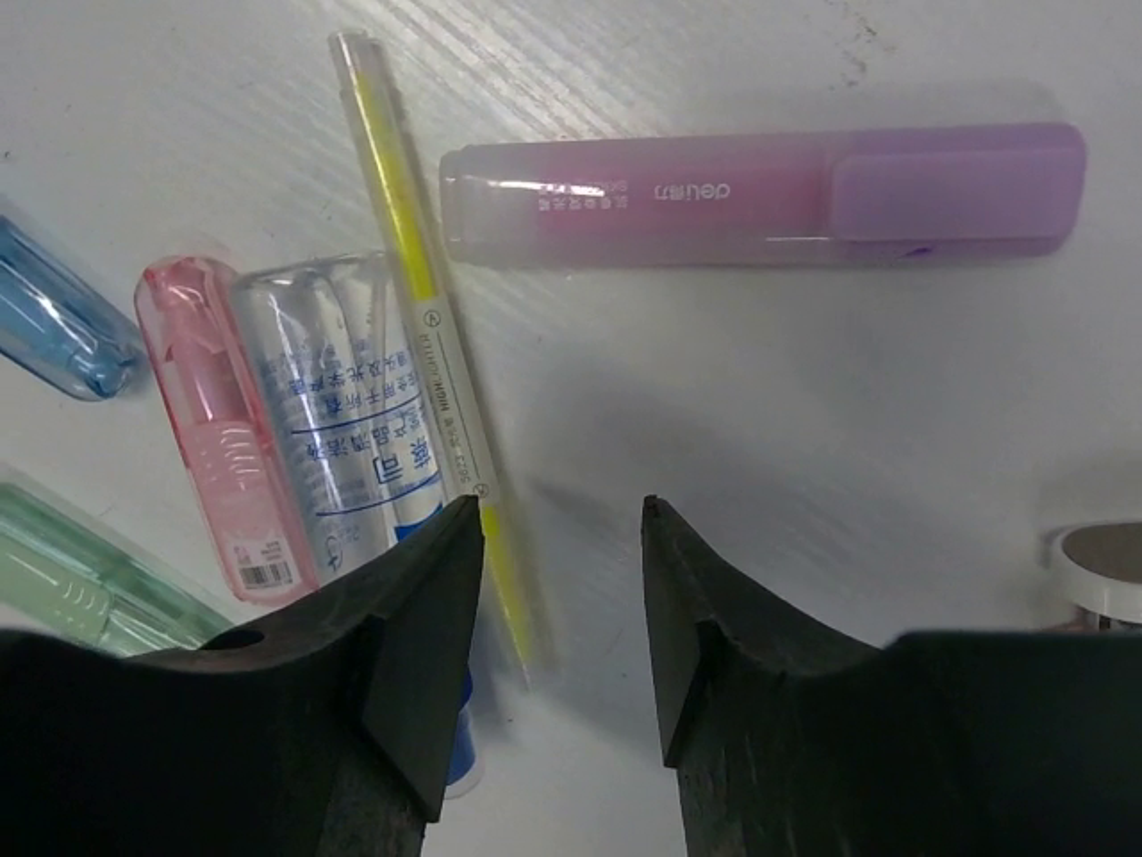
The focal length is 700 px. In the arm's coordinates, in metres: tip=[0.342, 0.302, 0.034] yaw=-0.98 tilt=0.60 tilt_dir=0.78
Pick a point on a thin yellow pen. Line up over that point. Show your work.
Thin yellow pen: at (429, 377)
Spot straight below the gripper: (571, 484)
Gap right in the image ≈ -0.028 m
Gap up in the image ≈ 0.028 m
Image right, in the arm's axes = (cos(yaw), sin(yaw)) = (cos(-0.98), sin(-0.98)) = (0.557, -0.830)
Image up, in the arm's axes = (-sin(yaw), cos(yaw)) = (0.830, 0.557)
Move = gap right × image right + gap up × image up = -0.028 × (0.557, -0.830) + 0.028 × (0.830, 0.557) = (0.008, 0.039) m
Target = tip + move = (0.342, 0.302) + (0.008, 0.039) = (0.350, 0.341) m
Distance to move = √(0.008² + 0.039²) = 0.040 m
Lined up before the move (within 0.02 m)? 0.040 ≥ 0.02, so no
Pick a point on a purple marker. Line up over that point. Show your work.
Purple marker: at (768, 197)
Spot straight below the gripper: (571, 484)
Gap right in the image ≈ 0.039 m
Gap up in the image ≈ 0.064 m
Image right, in the arm's axes = (cos(yaw), sin(yaw)) = (cos(-0.98), sin(-0.98)) = (0.557, -0.830)
Image up, in the arm's axes = (-sin(yaw), cos(yaw)) = (0.830, 0.557)
Move = gap right × image right + gap up × image up = 0.039 × (0.557, -0.830) + 0.064 × (0.830, 0.557) = (0.075, 0.003) m
Target = tip + move = (0.342, 0.302) + (0.075, 0.003) = (0.417, 0.305) m
Distance to move = √(0.075² + 0.003²) = 0.075 m
Lined up before the move (within 0.02 m)? 0.075 ≥ 0.02, so no
